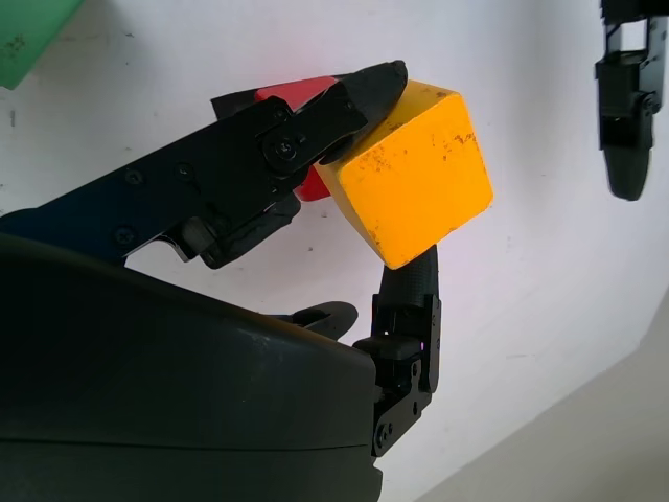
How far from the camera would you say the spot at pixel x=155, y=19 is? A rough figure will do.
Approximately 18 cm

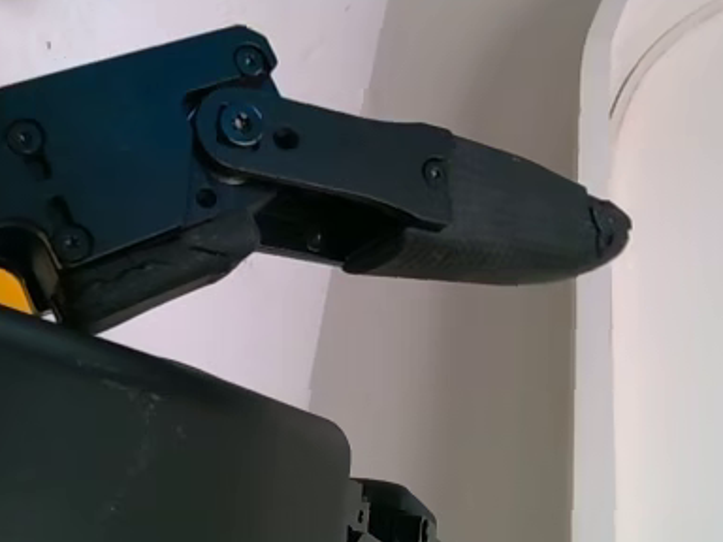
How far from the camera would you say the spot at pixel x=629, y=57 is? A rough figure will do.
Approximately 106 cm

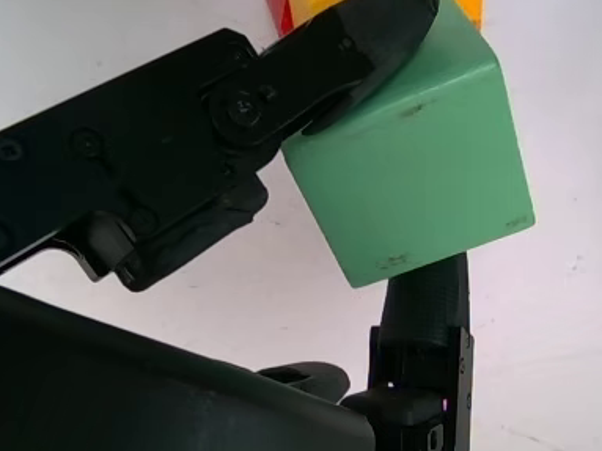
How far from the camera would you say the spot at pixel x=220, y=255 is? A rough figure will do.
Approximately 34 cm

